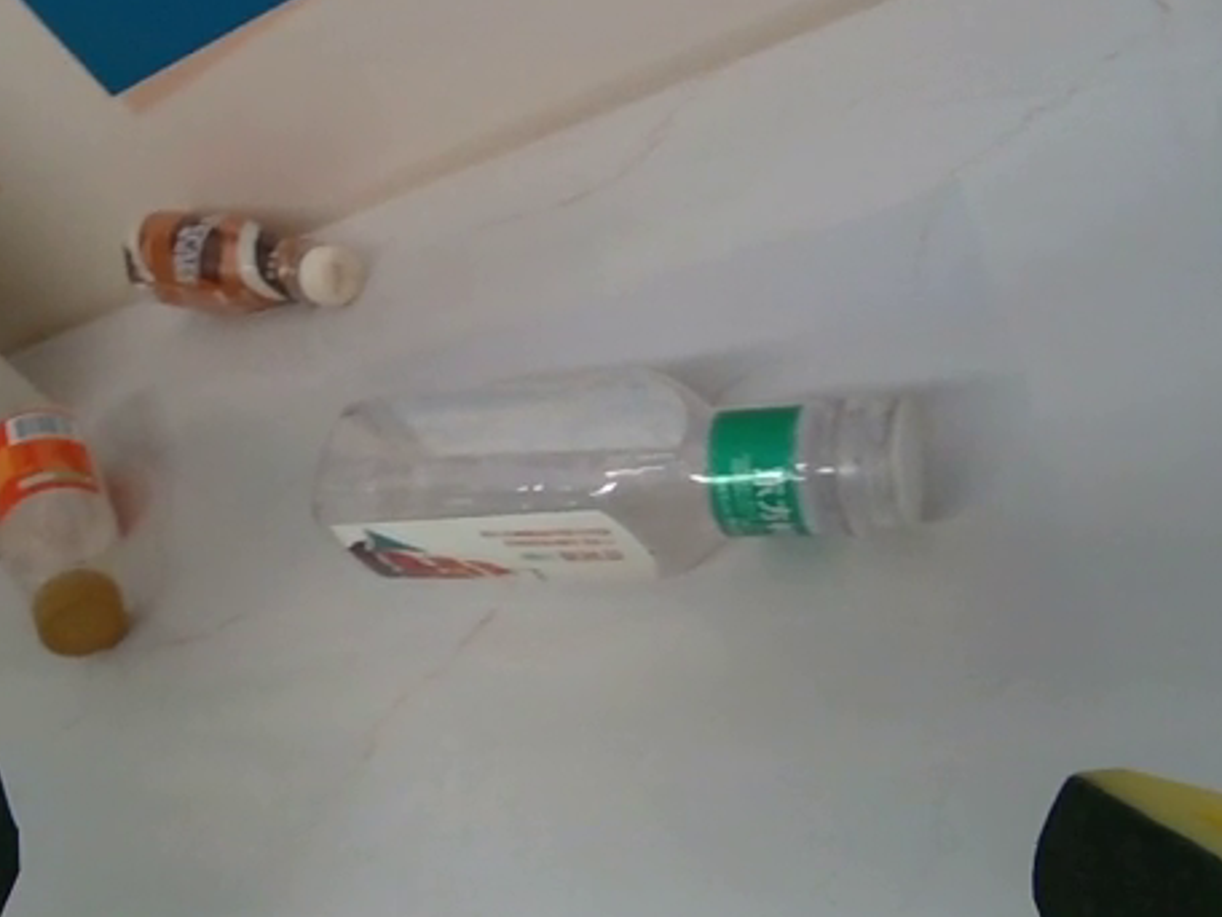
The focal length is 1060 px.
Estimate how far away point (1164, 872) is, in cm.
7.8
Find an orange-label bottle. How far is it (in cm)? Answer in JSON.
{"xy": [54, 521], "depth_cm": 52.4}
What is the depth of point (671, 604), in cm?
35.4
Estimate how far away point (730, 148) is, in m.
0.49
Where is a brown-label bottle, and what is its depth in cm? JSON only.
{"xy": [226, 261], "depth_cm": 59.5}
